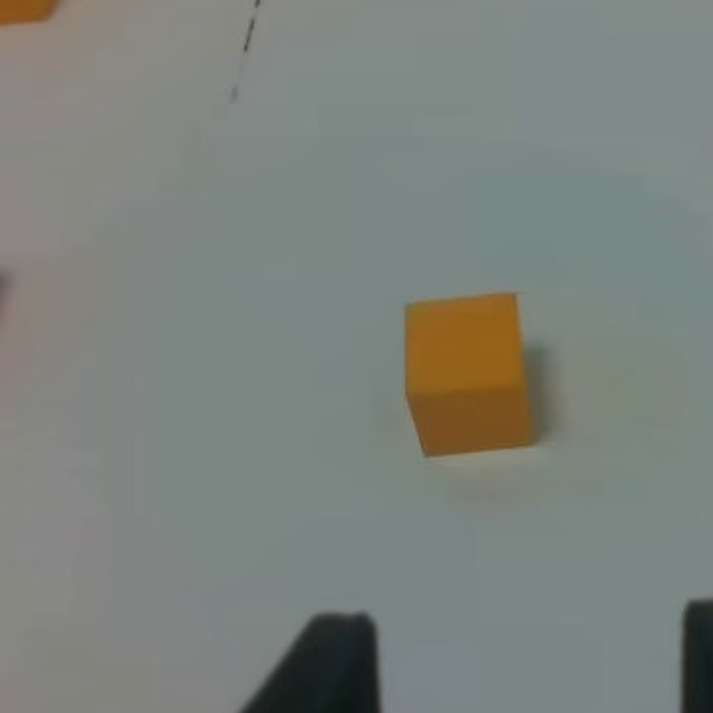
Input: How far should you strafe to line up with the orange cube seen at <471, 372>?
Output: left by 0.4 centimetres
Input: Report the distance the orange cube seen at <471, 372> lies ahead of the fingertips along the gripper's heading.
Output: about 26.1 centimetres
